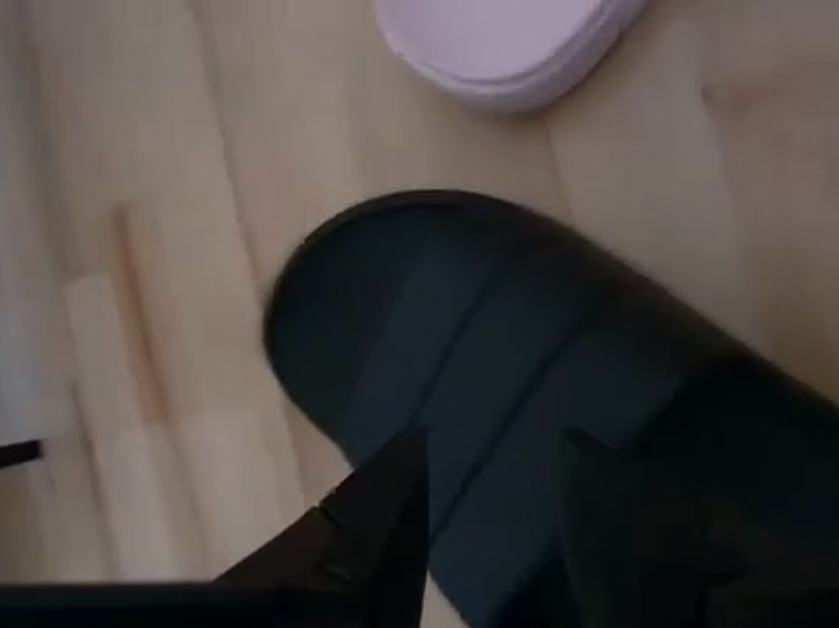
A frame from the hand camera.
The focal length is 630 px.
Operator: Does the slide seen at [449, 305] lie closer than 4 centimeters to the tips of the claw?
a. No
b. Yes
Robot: a
